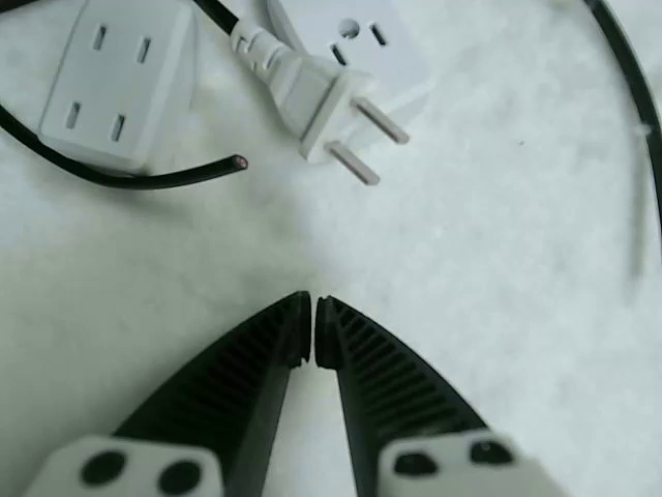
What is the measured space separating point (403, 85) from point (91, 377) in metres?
0.119

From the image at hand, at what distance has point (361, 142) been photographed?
0.439 ft

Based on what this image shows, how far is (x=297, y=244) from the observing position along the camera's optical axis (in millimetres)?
134

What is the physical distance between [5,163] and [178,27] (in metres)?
0.064

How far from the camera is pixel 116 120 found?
118 millimetres

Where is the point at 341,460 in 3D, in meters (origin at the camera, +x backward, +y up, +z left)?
(-0.129, -0.058, 0.000)

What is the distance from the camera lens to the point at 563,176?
0.138 meters

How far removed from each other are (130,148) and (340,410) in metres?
0.088

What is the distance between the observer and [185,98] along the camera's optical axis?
133mm

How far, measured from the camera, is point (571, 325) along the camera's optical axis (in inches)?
5.30

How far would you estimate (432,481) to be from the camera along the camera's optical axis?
6.9 cm

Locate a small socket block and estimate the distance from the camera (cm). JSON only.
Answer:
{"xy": [362, 35], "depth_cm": 13.1}

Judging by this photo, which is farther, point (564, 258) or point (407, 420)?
point (564, 258)

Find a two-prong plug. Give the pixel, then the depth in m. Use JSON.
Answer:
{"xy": [305, 87], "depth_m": 0.120}

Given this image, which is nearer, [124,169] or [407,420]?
[407,420]

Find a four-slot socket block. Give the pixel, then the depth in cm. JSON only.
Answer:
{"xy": [119, 78], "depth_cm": 11.9}

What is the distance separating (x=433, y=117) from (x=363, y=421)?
9.1 centimetres

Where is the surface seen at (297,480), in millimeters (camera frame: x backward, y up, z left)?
(-129, -64, 12)

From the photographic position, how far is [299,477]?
5.08 inches
